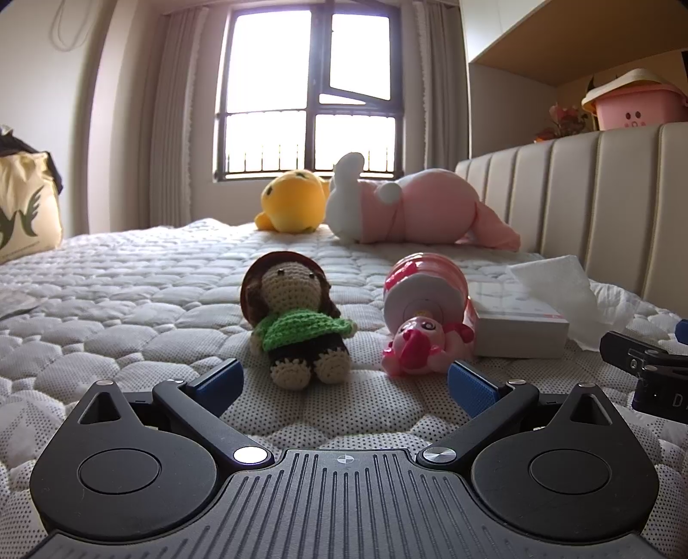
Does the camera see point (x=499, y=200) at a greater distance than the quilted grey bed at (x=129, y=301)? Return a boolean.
true

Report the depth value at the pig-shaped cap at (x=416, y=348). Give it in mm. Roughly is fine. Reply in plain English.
Seen from the camera, the pig-shaped cap at (x=416, y=348) lies at a depth of 196 mm.

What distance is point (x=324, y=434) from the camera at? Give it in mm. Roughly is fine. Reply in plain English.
The distance between the lens and point (x=324, y=434) is 153 mm.

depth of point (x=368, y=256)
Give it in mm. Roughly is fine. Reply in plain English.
The image puts point (x=368, y=256) at a depth of 651 mm.

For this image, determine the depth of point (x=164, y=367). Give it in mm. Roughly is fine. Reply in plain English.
The depth at point (x=164, y=367) is 204 mm.

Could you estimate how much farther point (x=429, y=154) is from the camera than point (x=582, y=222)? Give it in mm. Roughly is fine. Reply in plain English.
With point (x=582, y=222) set to zero depth, point (x=429, y=154) sits at 1413 mm.

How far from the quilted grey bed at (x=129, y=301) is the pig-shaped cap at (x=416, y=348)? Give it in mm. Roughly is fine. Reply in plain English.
Straight-line distance, the pig-shaped cap at (x=416, y=348) to the quilted grey bed at (x=129, y=301): 355 mm.

